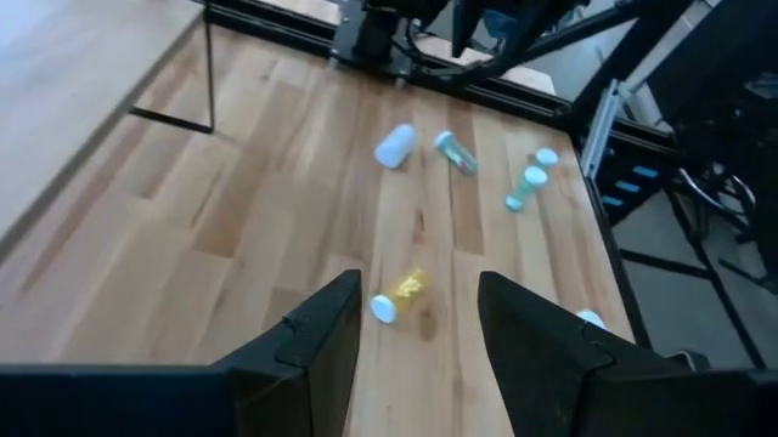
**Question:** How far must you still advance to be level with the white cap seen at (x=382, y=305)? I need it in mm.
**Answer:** That'd be 219 mm.

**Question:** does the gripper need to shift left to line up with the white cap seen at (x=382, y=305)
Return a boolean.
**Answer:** true

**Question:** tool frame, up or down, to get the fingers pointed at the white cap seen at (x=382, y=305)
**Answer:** Shift down.

